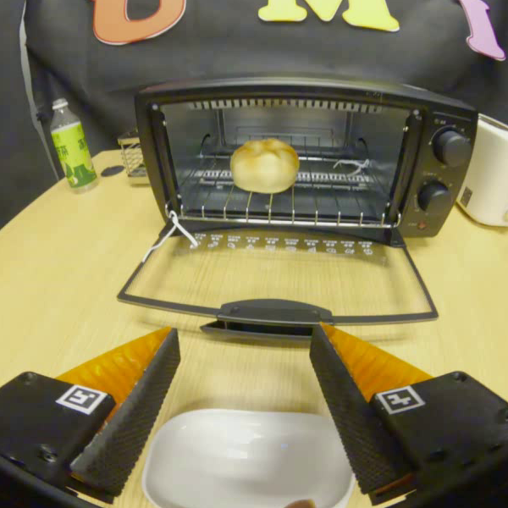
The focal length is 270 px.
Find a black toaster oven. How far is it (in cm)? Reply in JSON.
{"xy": [427, 161], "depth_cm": 21.3}
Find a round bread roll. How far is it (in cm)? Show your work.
Pixel: (264, 164)
Edge pixels: (229, 166), (299, 166)
Apparent size = 299 - 229 = 70 px
Real size ≈ 7.2 cm
Distance from the camera = focal length * real size / apparent size = 270 * 7.2 / 70 = 27.8 cm
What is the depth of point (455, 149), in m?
0.187
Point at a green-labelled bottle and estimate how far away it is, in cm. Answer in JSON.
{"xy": [73, 146], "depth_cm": 39.6}
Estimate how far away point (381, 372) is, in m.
0.086
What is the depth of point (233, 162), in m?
0.284
